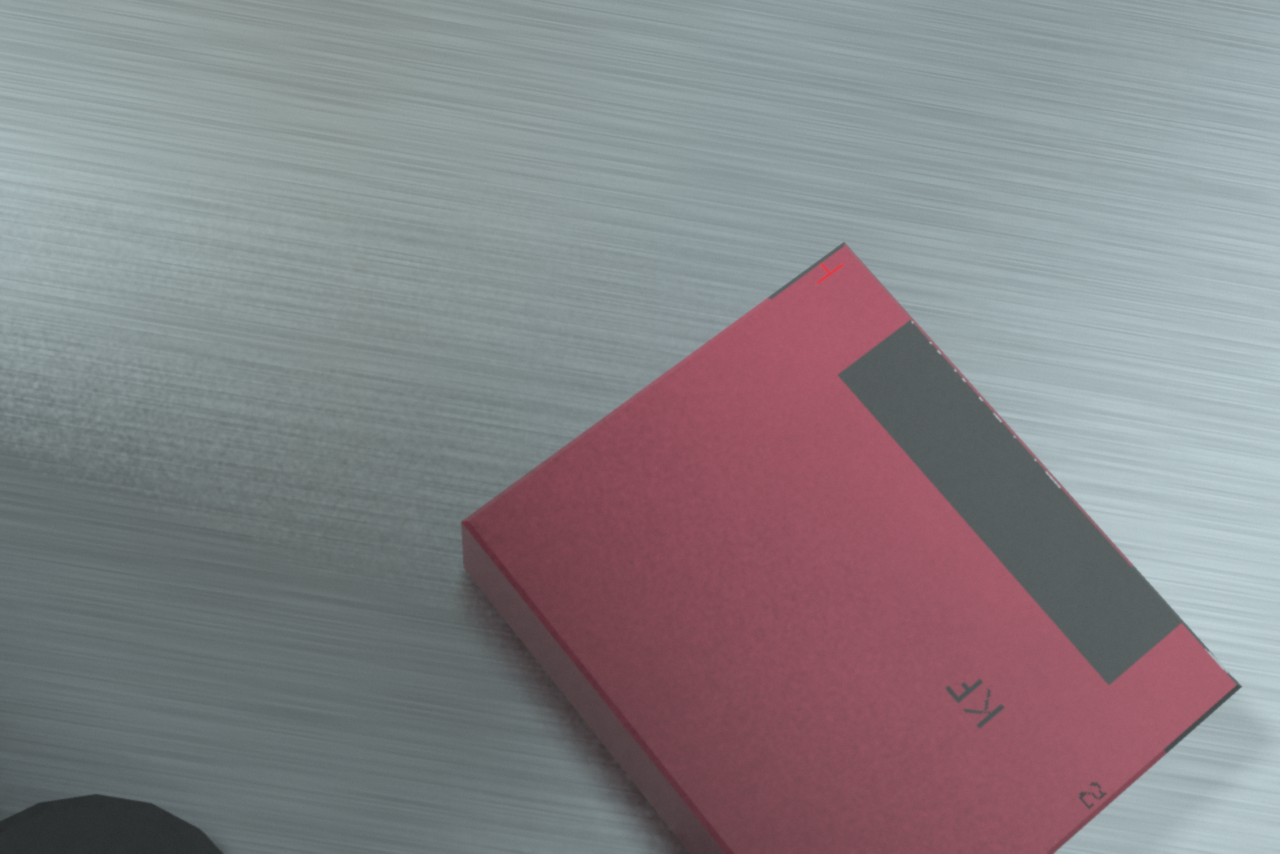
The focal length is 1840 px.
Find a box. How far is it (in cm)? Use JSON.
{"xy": [839, 598], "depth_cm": 26.3}
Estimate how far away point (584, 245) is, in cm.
30.8
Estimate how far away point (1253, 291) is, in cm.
31.5
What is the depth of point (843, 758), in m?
0.256
